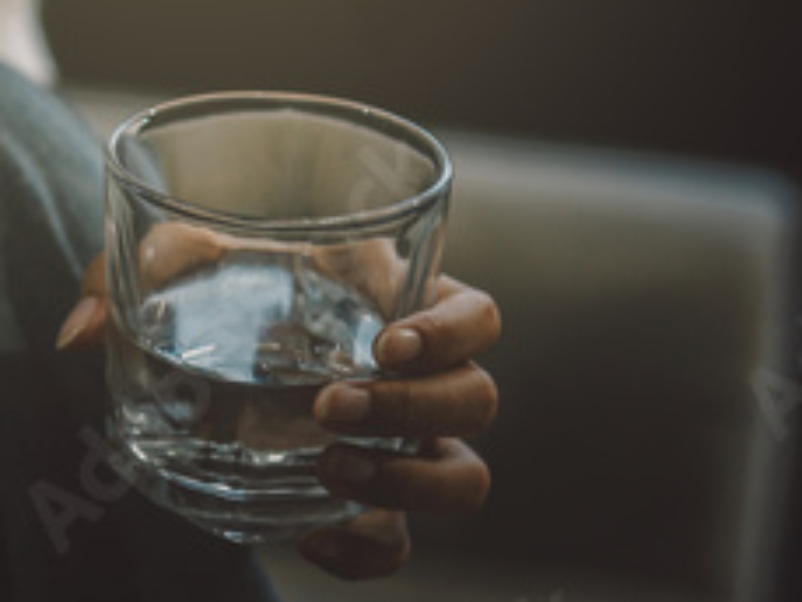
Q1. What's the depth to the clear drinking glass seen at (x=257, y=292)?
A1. Roughly 25.6 in from the viewpoint.

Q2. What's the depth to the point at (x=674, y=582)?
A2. Roughly 38.4 in from the viewpoint.

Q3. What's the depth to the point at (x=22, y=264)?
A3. Roughly 29.1 in from the viewpoint.

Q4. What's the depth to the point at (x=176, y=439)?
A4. Roughly 25.4 in from the viewpoint.

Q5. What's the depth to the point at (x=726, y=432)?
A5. Roughly 38.2 in from the viewpoint.

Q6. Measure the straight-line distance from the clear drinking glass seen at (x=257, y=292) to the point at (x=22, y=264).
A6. It's about 4.3 in.

